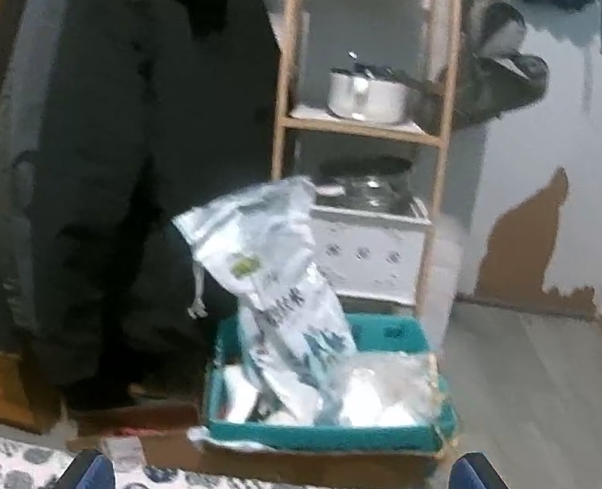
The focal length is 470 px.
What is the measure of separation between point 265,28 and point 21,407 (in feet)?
3.257

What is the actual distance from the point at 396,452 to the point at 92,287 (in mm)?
510

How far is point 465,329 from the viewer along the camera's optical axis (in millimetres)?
1586

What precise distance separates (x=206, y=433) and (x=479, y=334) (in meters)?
1.220

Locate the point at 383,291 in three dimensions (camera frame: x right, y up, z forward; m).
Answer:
(0.153, -0.086, 0.873)

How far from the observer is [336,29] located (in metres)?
1.026

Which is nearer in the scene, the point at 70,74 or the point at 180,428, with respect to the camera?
the point at 70,74

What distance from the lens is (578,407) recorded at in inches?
47.69

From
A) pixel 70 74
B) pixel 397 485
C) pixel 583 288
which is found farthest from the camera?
pixel 583 288

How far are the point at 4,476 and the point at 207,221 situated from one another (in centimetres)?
41.6

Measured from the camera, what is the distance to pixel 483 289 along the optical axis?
1.754 m

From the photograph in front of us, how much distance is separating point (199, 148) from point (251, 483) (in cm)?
47.4

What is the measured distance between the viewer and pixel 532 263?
1.693 m

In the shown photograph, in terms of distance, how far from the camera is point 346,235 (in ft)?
2.745

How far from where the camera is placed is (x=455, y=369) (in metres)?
1.368

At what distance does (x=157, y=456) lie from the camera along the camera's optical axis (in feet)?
2.580

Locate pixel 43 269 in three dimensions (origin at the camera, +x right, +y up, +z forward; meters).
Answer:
(-0.374, -0.024, 0.621)

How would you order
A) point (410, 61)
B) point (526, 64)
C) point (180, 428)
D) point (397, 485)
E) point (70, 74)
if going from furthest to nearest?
point (410, 61) > point (180, 428) > point (526, 64) > point (397, 485) > point (70, 74)

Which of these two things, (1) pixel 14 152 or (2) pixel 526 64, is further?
(2) pixel 526 64

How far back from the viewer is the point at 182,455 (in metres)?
0.800

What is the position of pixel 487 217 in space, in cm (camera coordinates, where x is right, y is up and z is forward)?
(67.7, 11.6, 164.9)

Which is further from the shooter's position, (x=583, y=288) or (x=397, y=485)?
(x=583, y=288)

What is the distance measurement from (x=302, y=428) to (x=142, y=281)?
14.03 inches
